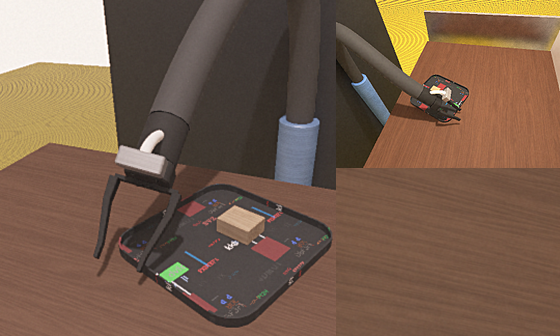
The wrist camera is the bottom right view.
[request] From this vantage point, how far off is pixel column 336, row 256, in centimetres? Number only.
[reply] 16.7
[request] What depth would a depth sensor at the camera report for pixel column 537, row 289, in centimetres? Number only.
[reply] 17.2
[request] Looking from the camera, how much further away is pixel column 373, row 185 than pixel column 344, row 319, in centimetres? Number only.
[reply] 6.8
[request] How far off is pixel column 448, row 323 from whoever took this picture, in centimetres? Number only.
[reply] 15.0
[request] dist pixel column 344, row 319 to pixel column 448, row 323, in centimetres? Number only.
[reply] 5.0
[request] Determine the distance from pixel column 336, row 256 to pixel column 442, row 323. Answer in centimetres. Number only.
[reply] 6.9
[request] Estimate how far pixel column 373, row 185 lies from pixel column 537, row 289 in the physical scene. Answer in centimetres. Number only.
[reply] 13.0
